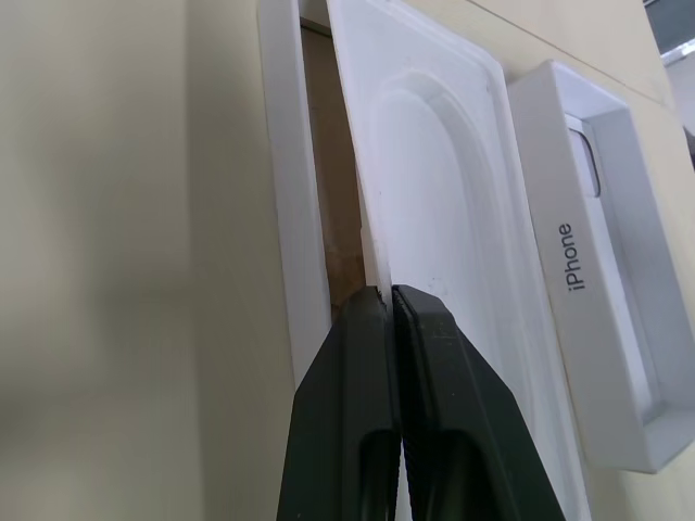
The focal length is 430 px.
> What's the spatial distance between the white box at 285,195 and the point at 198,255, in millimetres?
29 mm.
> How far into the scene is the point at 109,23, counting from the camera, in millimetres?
104 mm.
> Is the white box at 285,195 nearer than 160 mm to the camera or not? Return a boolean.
True
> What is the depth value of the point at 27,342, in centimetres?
8.2 cm.
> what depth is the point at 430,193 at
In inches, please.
5.8 in.
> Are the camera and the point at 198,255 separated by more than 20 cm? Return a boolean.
False
